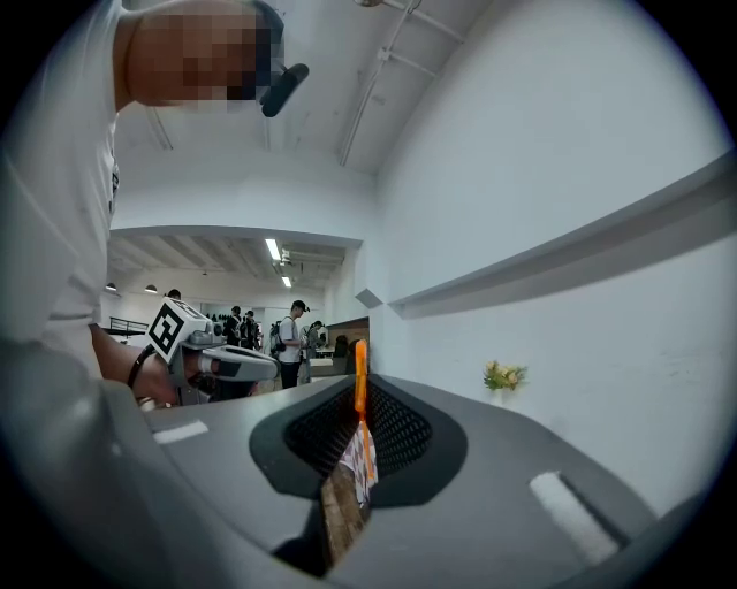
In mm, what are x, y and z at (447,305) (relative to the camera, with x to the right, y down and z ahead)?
(500, 88, 1055)

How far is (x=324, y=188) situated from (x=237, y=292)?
5386mm

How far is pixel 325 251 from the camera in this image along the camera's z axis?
4.075 metres

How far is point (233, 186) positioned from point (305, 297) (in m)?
4.609

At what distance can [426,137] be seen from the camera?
1.002 meters

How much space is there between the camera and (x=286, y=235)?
5.205 feet

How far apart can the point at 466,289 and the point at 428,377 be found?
2.303ft

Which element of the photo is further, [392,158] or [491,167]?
[392,158]

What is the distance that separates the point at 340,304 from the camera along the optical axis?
390.6 cm

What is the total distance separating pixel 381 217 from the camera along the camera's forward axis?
5.732 feet

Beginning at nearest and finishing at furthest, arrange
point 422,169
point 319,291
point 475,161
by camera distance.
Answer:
point 475,161
point 422,169
point 319,291

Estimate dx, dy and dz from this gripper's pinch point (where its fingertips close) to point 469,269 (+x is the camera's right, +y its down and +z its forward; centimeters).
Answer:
(46.5, -15.4, 62.3)

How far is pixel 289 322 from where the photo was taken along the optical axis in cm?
230.0

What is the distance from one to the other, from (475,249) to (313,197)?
1625mm

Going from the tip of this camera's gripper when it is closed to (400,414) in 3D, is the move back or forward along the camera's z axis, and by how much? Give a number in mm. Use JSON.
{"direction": "back", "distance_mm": 35}

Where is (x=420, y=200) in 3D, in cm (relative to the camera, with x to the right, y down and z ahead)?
(35.8, -63.3, 110.1)

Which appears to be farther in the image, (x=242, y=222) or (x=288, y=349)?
(x=288, y=349)

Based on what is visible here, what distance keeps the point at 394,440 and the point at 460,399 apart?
38mm

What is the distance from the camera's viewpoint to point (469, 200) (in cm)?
71.9

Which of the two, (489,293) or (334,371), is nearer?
(489,293)

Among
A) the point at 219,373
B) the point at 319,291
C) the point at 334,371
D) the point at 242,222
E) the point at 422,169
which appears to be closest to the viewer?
the point at 219,373

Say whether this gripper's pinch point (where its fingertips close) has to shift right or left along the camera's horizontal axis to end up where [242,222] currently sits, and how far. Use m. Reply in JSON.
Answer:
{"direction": "left", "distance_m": 1.190}

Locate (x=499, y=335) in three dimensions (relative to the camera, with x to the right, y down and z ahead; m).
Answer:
(0.619, 0.208, 0.704)

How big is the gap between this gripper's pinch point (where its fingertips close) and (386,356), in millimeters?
1424

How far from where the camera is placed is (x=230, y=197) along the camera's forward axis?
135.8 centimetres

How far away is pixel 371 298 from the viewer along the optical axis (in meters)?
1.646

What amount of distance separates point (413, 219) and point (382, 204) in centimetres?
71.4
